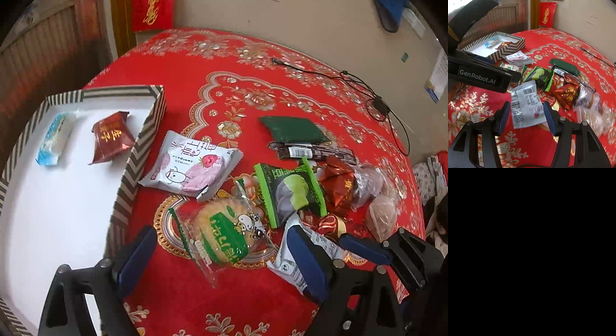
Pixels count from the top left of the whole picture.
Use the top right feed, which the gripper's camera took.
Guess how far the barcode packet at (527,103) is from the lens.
Around 136 mm
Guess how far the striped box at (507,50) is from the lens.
Around 224 mm
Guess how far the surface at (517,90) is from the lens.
Around 154 mm
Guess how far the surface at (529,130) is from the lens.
Around 121 mm
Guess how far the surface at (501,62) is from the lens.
Around 189 mm
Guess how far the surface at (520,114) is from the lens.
Around 128 mm
